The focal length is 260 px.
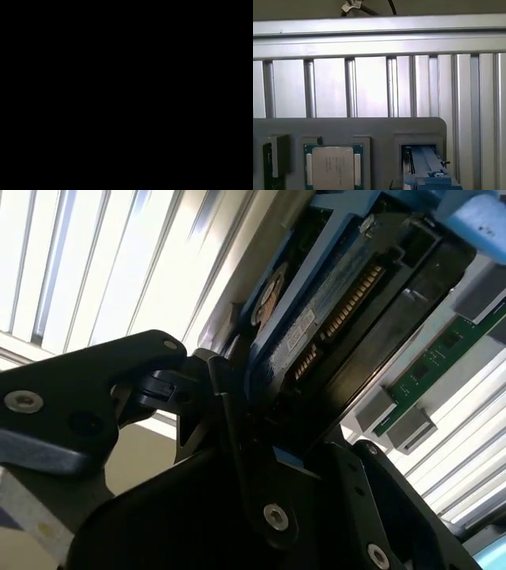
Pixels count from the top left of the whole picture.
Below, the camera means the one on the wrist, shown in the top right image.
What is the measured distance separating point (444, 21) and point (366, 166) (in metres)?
0.153

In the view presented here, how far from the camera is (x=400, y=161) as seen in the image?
8.60 inches

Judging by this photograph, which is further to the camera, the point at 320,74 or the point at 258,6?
the point at 258,6

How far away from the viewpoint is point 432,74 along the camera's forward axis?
24.5 centimetres

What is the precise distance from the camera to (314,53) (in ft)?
0.832

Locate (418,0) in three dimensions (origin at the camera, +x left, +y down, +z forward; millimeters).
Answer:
(-158, -376, 1054)

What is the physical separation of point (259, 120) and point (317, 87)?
61 millimetres

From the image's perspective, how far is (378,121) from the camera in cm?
23.7

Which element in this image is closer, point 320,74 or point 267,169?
point 267,169

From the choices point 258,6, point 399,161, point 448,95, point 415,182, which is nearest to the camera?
point 415,182

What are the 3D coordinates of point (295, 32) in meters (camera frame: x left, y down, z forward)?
(0.078, -0.058, 0.256)

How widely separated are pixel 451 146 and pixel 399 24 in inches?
4.97

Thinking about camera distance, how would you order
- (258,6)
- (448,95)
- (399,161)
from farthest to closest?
1. (258,6)
2. (448,95)
3. (399,161)

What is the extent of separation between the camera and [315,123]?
0.241 metres

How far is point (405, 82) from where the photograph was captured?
9.68 inches

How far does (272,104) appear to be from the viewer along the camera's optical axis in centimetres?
25.8

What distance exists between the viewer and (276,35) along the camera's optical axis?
258mm

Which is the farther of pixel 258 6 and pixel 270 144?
pixel 258 6

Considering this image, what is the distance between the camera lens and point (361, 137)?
231mm

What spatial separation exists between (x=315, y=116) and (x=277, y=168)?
0.058 meters

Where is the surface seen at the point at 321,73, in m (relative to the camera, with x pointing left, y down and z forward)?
(0.055, -0.020, 0.253)

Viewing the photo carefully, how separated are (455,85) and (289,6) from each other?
3.403ft

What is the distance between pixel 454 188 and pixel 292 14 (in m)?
1.131
